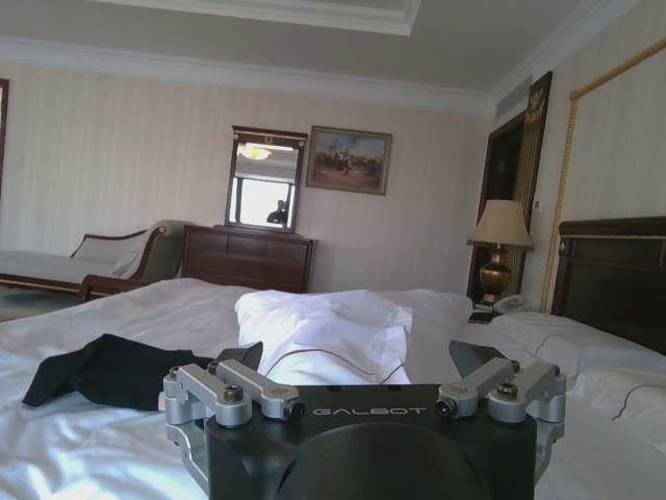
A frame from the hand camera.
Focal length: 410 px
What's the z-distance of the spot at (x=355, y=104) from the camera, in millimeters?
~3969 mm
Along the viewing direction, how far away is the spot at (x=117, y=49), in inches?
~154.5 in
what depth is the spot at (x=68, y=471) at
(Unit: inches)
~21.7 in
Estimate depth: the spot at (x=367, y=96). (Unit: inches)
~156.0 in
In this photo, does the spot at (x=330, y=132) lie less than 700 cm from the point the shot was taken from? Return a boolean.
true
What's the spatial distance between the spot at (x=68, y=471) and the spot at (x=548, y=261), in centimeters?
~256.1 cm
